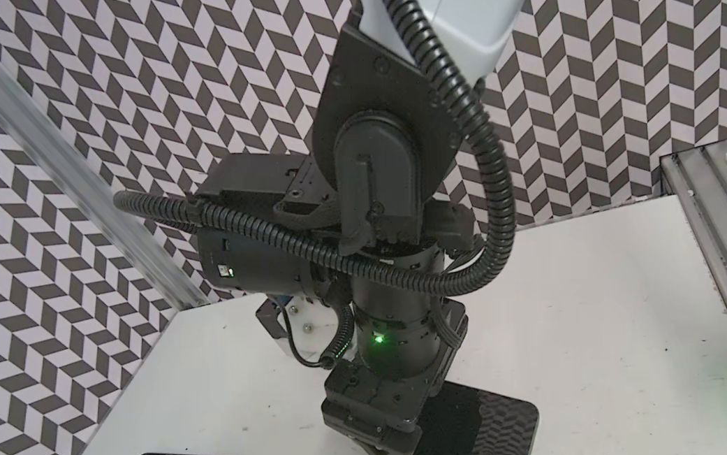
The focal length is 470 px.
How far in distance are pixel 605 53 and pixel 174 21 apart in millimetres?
464

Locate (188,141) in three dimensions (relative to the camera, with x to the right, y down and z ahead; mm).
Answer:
(-209, -94, 658)

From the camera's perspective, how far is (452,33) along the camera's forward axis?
17.8 centimetres

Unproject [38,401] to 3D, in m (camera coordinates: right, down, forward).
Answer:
(-0.363, 0.193, 0.598)

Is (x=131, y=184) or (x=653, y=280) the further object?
(x=131, y=184)

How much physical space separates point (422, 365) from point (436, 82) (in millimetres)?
187

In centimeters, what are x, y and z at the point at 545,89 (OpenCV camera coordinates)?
(21.2, -14.4, 52.2)

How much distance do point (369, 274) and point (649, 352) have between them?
0.261 meters

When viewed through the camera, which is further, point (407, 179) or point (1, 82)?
point (1, 82)

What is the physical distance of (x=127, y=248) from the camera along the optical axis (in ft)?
2.420

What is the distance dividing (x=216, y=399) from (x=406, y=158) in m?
0.459

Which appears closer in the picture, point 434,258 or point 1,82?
point 434,258

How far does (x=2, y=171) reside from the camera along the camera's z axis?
25.18 inches

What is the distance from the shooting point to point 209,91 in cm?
61.4

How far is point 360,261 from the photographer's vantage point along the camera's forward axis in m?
0.234

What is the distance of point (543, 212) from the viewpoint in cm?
59.8

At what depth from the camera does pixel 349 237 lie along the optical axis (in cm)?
21.1

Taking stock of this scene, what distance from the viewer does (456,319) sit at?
0.304 meters

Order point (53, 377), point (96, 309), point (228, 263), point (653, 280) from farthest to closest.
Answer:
point (96, 309) → point (53, 377) → point (653, 280) → point (228, 263)

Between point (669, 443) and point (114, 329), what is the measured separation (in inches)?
26.73

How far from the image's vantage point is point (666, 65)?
474mm

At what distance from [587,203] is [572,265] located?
0.521 ft

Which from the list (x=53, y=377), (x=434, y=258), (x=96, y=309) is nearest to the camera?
(x=434, y=258)
